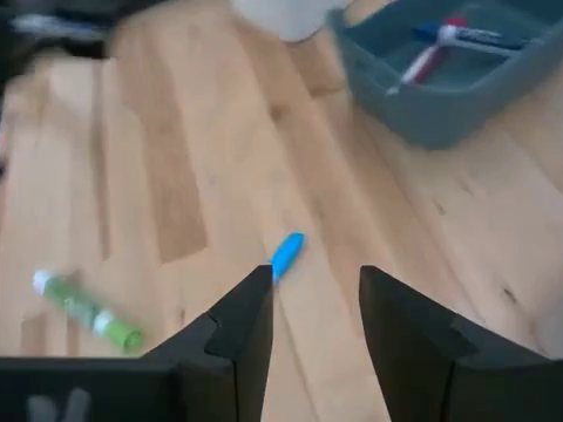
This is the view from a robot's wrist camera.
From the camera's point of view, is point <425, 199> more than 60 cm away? No.
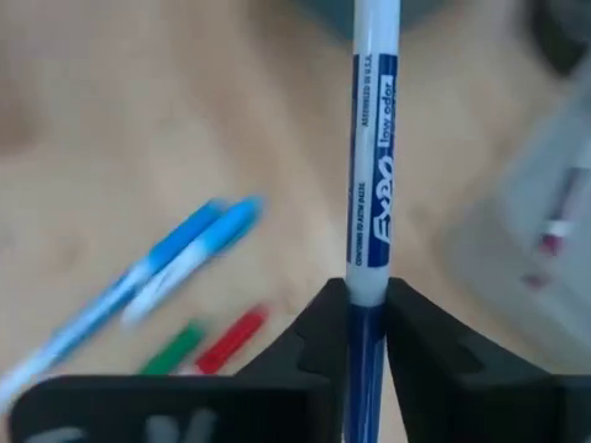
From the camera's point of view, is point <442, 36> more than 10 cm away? Yes.
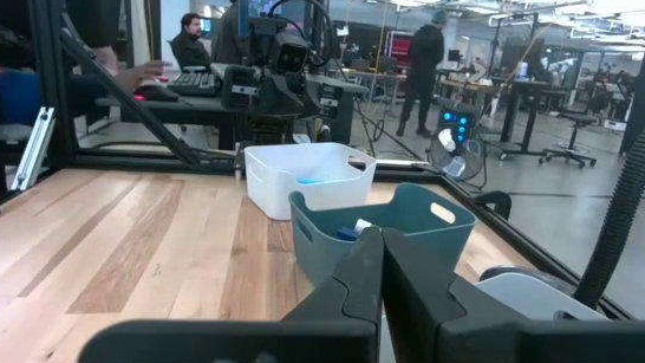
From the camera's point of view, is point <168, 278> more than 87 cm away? No.
